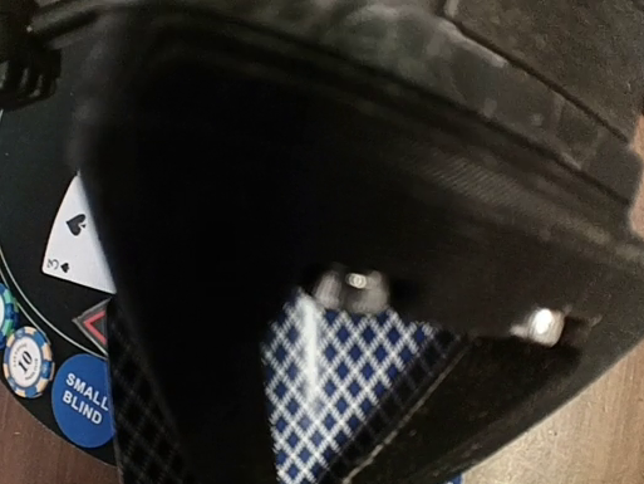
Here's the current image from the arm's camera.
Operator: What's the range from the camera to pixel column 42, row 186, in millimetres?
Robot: 229 millimetres
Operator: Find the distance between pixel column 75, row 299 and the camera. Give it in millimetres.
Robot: 202 millimetres
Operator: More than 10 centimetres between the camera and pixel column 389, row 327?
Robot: no
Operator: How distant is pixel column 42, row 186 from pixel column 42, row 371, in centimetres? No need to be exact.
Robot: 12 centimetres
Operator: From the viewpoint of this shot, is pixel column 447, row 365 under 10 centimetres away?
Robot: yes
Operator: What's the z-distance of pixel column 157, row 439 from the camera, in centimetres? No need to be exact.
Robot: 6 centimetres
